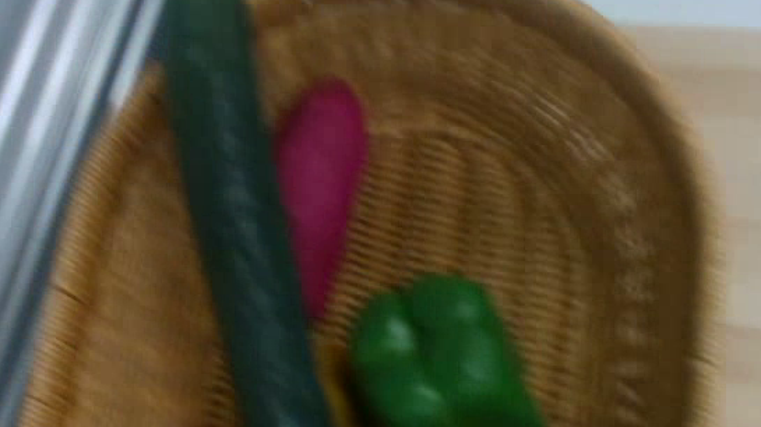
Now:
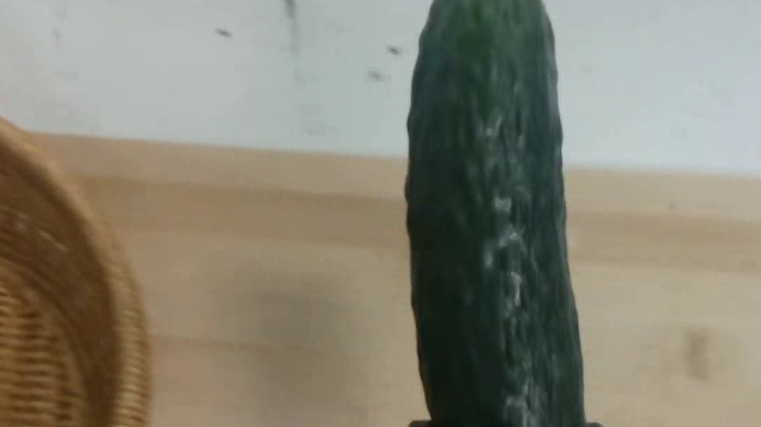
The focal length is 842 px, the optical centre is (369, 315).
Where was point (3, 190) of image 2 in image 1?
[527, 65]
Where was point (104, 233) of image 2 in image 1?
[670, 90]
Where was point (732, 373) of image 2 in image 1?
out of view
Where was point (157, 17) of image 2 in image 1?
out of view
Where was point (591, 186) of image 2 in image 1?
out of view
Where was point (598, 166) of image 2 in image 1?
out of view
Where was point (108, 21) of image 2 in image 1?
out of view
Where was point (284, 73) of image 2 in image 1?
out of view
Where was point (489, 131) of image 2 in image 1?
out of view
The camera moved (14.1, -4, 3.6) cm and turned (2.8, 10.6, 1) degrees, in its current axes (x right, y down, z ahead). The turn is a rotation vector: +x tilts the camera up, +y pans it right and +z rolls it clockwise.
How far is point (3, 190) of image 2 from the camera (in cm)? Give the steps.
Same point in image 1: (527, 65)
Lens distortion: small
With the camera's turn undone = (527, 65) rotated by (-2.8, -10.6, -1) degrees = (364, 112)
Disparity in x = 364 − 3 = 361 px
Pixels from centre = 364 − 369 = -5 px
Depth = (focal length × move right − pixels from centre × move ahead) / disparity = (842 × 14.1 − (-5) × 3.6) / 361 = (11872.2 − (-18)) / 361 = 11890.2 / 361 = 32.9 cm
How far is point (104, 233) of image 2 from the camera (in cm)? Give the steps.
Same point in image 1: (670, 90)
Lens distortion: small
With the camera's turn undone = (670, 90) rotated by (-2.8, -10.6, -1) degrees = (498, 139)
Disparity in x = 498 − 104 = 394 px
Pixels from centre = 498 − 369 = 129 px
Depth = (focal length × move right − pixels from centre × move ahead) / disparity = (842 × 14.1 − 129 × 3.6) / 394 = (11872.2 − 464.4) / 394 = 11407.8 / 394 = 29.0 cm
